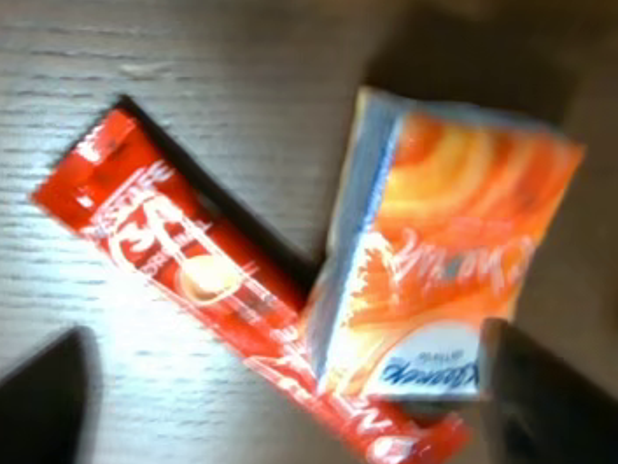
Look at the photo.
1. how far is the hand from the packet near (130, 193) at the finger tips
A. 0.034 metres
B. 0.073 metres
B.
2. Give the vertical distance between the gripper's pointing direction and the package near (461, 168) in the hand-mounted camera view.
0.019 metres up
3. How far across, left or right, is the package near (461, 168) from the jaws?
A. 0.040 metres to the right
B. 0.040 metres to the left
A.
